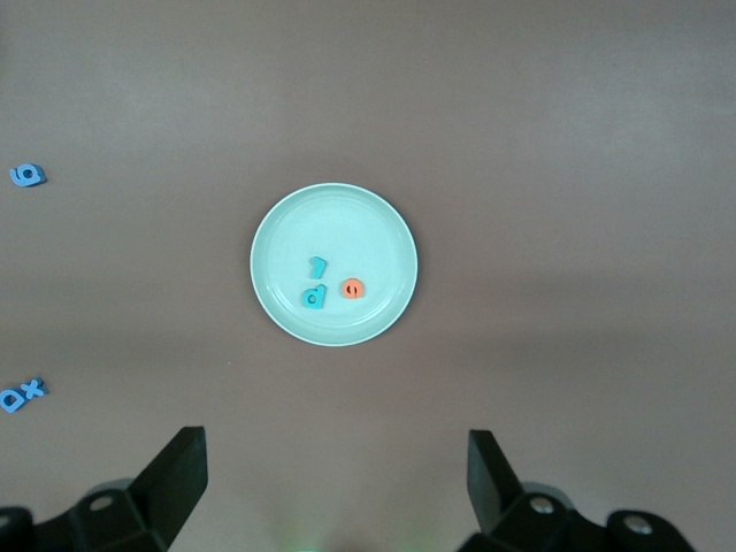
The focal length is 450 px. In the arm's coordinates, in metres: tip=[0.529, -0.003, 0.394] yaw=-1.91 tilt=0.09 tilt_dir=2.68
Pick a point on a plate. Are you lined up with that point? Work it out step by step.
Plate: at (334, 252)
Going straight down, the gripper lands at: (361, 262)
Error right in the image ≈ -0.033 m
Error up in the image ≈ 0.014 m
Image right, in the arm's axes = (cos(yaw), sin(yaw)) = (cos(-1.91), sin(-1.91)) = (-0.333, -0.943)
Image up, in the arm's axes = (-sin(yaw), cos(yaw)) = (0.943, -0.333)
Move = error right × image right + error up × image up = -0.033 × (-0.333, -0.943) + 0.014 × (0.943, -0.333) = (0.024, 0.026) m
New position = tip + move = (0.529, -0.003) + (0.024, 0.026) = (0.553, 0.023) m
Distance to move = √(0.024² + 0.026²) = 0.035 m
Lined up (within 0.02 m)? 0.035 ≥ 0.02, so no
